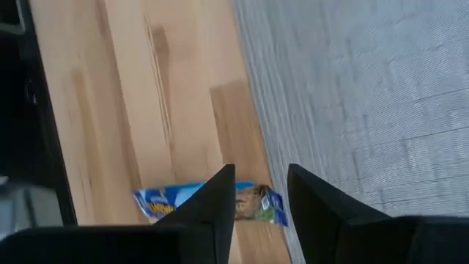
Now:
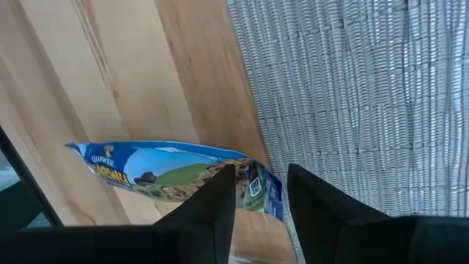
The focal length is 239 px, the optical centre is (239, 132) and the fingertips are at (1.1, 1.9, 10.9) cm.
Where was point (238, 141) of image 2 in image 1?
[253, 175]
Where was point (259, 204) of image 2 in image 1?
[270, 216]
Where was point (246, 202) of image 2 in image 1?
[261, 214]
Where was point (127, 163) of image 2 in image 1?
[176, 199]
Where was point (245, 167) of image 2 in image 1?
[257, 190]
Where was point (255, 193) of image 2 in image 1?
[266, 207]
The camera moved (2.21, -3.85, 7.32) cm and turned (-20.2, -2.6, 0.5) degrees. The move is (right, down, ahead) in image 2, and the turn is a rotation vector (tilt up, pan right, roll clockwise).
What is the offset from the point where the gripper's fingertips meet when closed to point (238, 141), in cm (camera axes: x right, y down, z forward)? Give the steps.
Same point in image 1: (253, 175)
Lens distortion: small
Without the rotation = (253, 175) rotated by (20.2, 2.6, -0.5) degrees = (264, 90)
Parallax in y = 90 - 141 = -51 px
Pixels from centre = 90 - 132 = -42 px
Depth = (focal length * move down - pixels from centre * move ahead) / parallax = (239 * (-3.85) - (-42) * 7.32) / (-51) = (-920.15 - (-307.44)) / (-51) = -612.71 / (-51) = 12.0 cm
Right of the camera = (x - centre x) * depth / focal length = (238 - 239) * 12.0 / 239 = -0.1 cm
Down from the camera = (y - centre y) * depth / focal length = (141 - 132) * 12.0 / 239 = 0.5 cm
Offset = (right, down, depth) - fingertips = (-0.1, 0.5, 12.0) - (1.1, 1.9, 10.9) = (-1.2, -1.4, 1.1) cm
Is that point where the fingertips would close? maybe
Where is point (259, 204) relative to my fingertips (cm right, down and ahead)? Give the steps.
Same point in image 1: (270, 216)
Lens distortion: small
Without the rotation = (270, 216) rotated by (20.2, 2.6, -0.5) degrees = (279, 128)
Parallax in y = 128 - 204 = -76 px
Pixels from centre = 128 - 132 = -4 px
Depth = (focal length * move down - pixels from centre * move ahead) / parallax = (239 * (-3.85) - (-4) * 7.32) / (-76) = (-920.15 - (-29.28)) / (-76) = -890.87 / (-76) = 11.7 cm
Right of the camera = (x - centre x) * depth / focal length = (259 - 239) * 11.7 / 239 = 1.0 cm
Down from the camera = (y - centre y) * depth / focal length = (204 - 132) * 11.7 / 239 = 3.5 cm
Offset = (right, down, depth) - fingertips = (1.0, 3.5, 11.7) - (1.1, 1.9, 10.9) = (-0.1, 1.6, 0.8) cm
Is that point where the fingertips would close? no
